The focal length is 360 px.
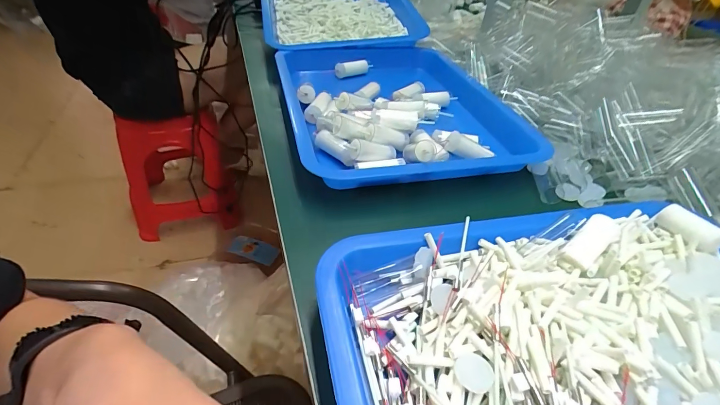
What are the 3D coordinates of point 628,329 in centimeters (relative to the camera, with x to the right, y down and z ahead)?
(16.0, 7.6, 21.7)

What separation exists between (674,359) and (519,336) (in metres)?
0.09

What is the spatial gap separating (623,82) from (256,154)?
3.800ft

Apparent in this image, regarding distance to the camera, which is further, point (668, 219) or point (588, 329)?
point (668, 219)

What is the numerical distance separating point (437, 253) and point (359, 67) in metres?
0.38

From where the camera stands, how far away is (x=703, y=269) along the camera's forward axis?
0.811 feet

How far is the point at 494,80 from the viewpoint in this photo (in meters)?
0.50

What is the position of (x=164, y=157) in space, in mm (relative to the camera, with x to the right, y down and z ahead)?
(-755, -175, 1405)

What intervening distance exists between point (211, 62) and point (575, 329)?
0.99 m

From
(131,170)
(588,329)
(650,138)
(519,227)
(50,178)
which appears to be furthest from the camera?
(50,178)

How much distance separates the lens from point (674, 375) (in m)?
0.20

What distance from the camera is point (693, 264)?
0.812ft

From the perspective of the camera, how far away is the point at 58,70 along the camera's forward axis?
2.02 meters

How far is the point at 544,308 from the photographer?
226mm

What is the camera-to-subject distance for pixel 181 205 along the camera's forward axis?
1.16 metres

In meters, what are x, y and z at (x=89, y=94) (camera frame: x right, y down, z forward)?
(-1.426, -0.566, 1.915)

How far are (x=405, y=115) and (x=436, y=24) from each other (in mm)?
431

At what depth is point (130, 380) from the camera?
11.9 cm

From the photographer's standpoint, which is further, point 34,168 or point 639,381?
point 34,168

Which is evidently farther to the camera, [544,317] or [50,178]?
[50,178]

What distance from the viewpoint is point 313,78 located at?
556 mm

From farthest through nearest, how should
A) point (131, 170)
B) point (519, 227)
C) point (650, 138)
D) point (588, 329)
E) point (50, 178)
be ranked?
point (50, 178) > point (131, 170) > point (650, 138) > point (519, 227) > point (588, 329)

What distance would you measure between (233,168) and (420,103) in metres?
1.11
